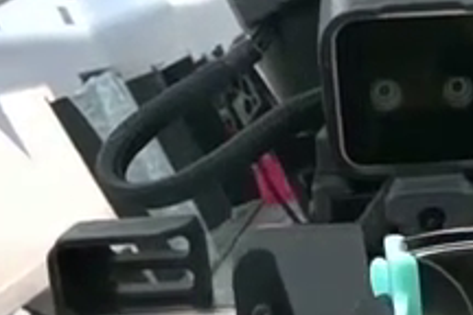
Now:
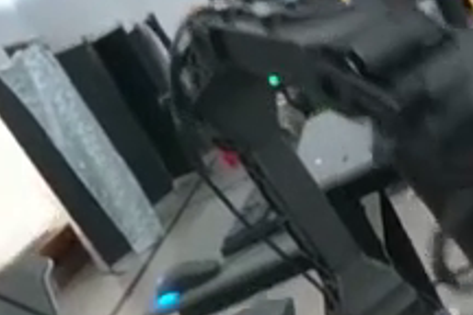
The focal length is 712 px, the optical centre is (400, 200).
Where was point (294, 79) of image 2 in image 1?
hidden
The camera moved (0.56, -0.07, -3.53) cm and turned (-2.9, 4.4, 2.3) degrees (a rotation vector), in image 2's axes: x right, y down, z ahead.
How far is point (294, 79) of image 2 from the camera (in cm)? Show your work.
In image 1: hidden, so can't triangulate
Depth by eye ≈ 47.5 cm
